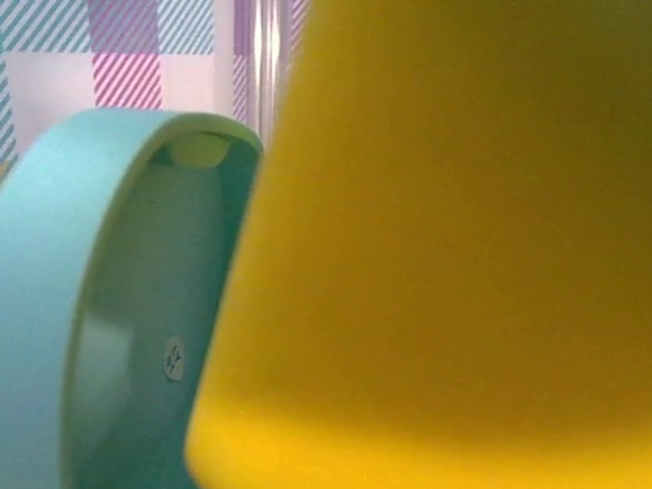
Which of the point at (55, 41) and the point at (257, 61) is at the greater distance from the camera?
the point at (257, 61)
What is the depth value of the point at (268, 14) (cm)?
78.0 centimetres
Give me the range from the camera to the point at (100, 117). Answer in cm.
6.3 centimetres
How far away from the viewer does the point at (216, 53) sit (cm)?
75.5 centimetres
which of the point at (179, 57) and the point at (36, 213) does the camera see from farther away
the point at (179, 57)
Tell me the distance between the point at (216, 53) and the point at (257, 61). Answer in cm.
6.1 centimetres
